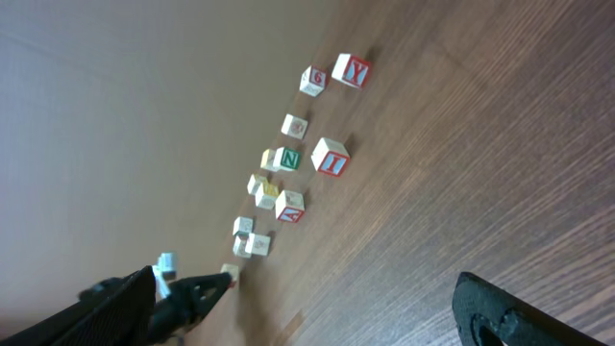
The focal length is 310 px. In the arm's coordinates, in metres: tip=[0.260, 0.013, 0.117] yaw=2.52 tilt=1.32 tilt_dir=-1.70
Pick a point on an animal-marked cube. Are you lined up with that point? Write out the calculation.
Animal-marked cube: at (330, 155)
Spot straight below the gripper: (543, 321)
Error right in the picture ≈ -0.137 m
Error up in the picture ≈ 0.180 m
Picture right, in the arm's axes = (cos(yaw), sin(yaw)) = (cos(2.52), sin(2.52)) = (-0.813, 0.582)
Picture up, in the arm's axes = (-sin(yaw), cos(yaw)) = (-0.582, -0.813)
Move = error right × picture right + error up × picture up = -0.137 × (-0.813, 0.582) + 0.180 × (-0.582, -0.813) = (0.007, -0.226) m
Goal = tip + move = (0.260, 0.013) + (0.007, -0.226) = (0.267, -0.213) m
Distance to move = √(0.007² + (-0.226)²) = 0.226 m
Lined up (within 0.02 m)? 0.226 ≥ 0.02, so no
